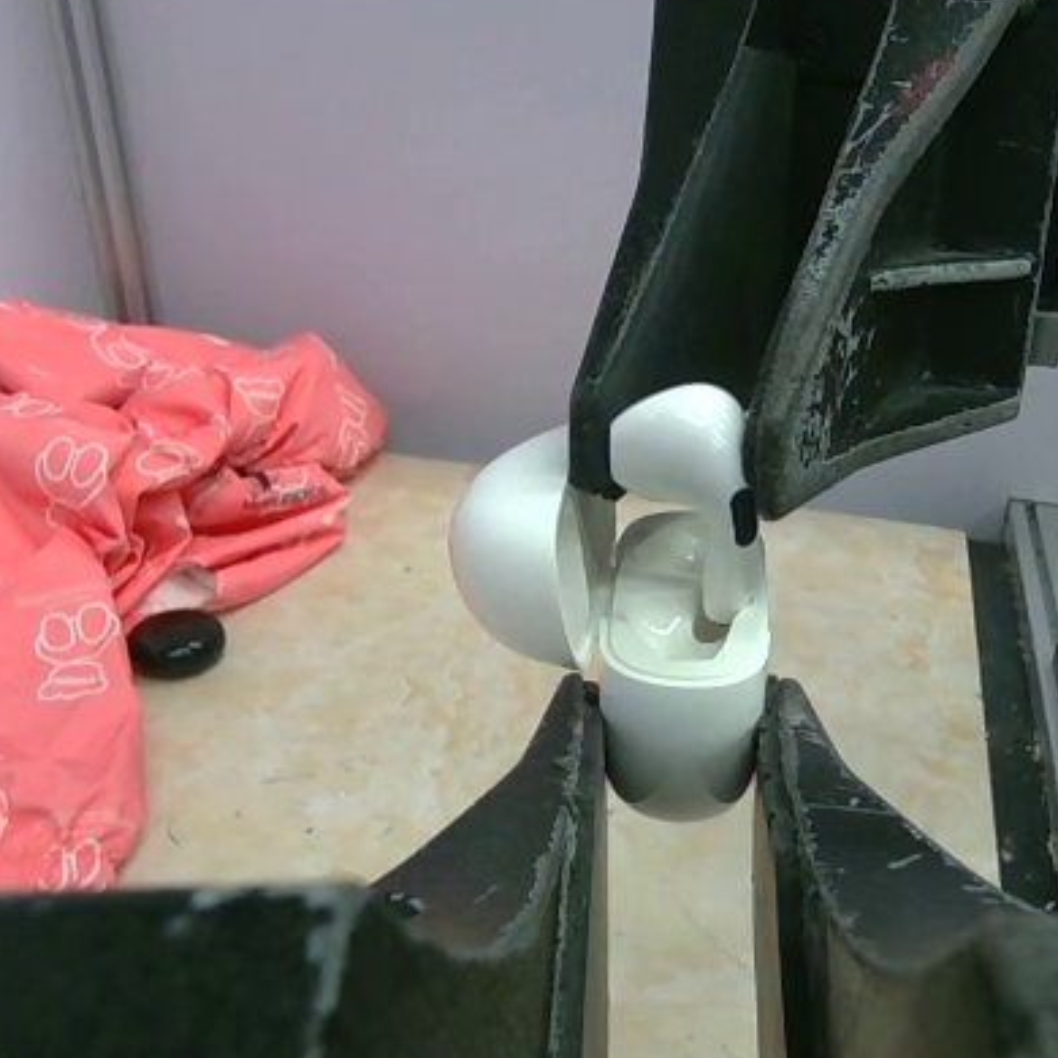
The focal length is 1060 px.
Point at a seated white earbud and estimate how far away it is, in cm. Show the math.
Position in the image: (660, 619)
Endpoints: (491, 634), (765, 590)
Size in the image = √((765 - 491)² + (634 - 590)²) = 278 px
True size ≈ 3.3 cm
Distance from the camera = focal length × true size / size in the image = 1060 × 3.3 / 278 = 12.6 cm
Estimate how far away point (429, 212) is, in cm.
79.2
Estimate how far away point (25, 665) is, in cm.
51.0
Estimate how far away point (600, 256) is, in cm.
78.2
